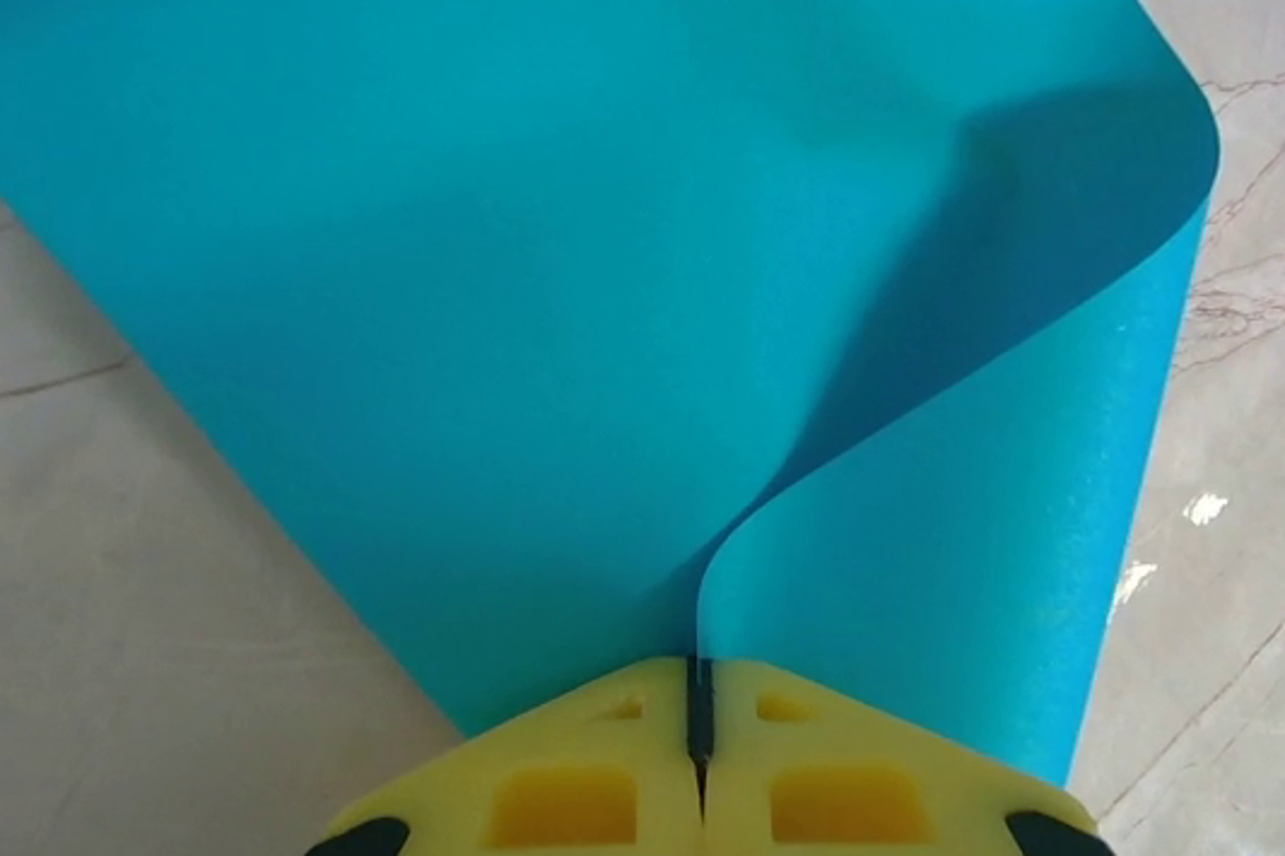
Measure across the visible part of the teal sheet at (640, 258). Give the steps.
Real size ≈ 11.4 cm
Edge pixels: (14, 207), (1179, 303)
Size in pixels = sqrt((1179 - 14)^2 + (303 - 207)^2) = 1169 px
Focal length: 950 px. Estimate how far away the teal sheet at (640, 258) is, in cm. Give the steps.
Depth = focal length * real size / size in pixels = 950 * 11.4 / 1169 = 9.3 cm
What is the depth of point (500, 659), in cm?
8.4
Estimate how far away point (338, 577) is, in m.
0.08
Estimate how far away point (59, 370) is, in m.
0.07
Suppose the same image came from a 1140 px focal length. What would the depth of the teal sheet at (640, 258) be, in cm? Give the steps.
Depth = focal length * real size / size in pixels = 1140 * 11.4 / 1169 = 11.1 cm
